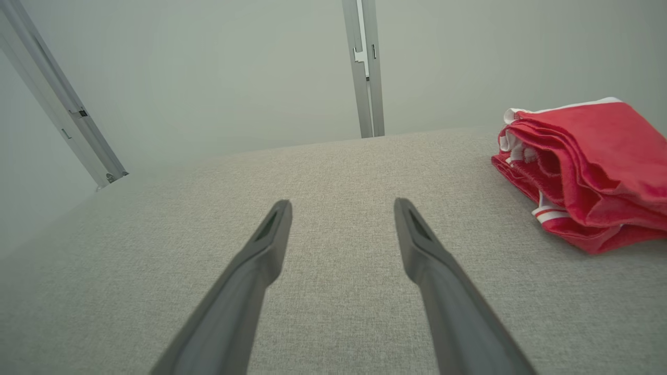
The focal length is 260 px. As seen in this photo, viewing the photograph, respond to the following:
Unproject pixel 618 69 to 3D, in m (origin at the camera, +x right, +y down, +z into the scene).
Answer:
(0.715, -0.293, 0.609)

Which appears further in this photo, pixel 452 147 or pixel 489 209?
pixel 452 147

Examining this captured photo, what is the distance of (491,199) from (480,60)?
0.548 meters

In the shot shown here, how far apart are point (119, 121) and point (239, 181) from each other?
0.830 meters

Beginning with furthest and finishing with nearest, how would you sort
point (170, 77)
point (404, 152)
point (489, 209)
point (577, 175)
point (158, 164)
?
1. point (158, 164)
2. point (170, 77)
3. point (404, 152)
4. point (489, 209)
5. point (577, 175)

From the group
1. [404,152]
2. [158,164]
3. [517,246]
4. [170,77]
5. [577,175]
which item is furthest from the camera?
[158,164]

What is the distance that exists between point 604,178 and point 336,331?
0.223m

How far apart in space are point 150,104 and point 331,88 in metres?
0.621

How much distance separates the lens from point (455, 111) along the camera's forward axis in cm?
73.5

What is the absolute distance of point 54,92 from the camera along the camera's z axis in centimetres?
83.0

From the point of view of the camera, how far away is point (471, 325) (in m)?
0.058

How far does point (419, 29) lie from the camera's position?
0.641 m

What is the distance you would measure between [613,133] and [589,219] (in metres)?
0.113

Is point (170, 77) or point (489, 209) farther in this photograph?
point (170, 77)

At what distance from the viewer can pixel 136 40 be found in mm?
745

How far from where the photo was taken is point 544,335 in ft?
0.560

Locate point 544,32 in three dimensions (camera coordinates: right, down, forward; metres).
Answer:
(0.507, -0.371, 0.601)

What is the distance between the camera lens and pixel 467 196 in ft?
0.947

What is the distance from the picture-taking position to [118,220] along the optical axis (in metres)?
0.399

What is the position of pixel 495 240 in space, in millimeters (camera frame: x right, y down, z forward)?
(148, 50, 234)

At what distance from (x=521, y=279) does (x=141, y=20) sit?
1.020 m

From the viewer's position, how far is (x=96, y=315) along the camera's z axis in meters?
0.255

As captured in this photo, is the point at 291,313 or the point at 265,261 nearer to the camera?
the point at 265,261
